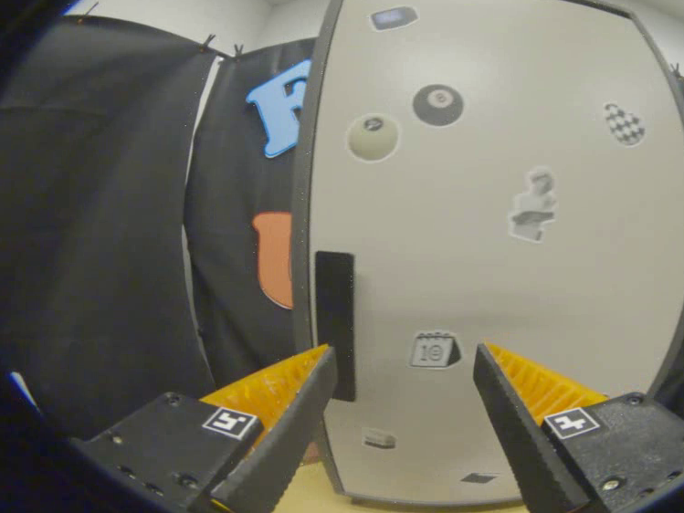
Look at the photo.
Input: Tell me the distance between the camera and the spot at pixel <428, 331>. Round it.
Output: 24cm.
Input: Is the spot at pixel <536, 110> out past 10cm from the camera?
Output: Yes.
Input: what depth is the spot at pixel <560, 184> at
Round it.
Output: 18cm.
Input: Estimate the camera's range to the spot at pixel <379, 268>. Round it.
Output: 25cm.
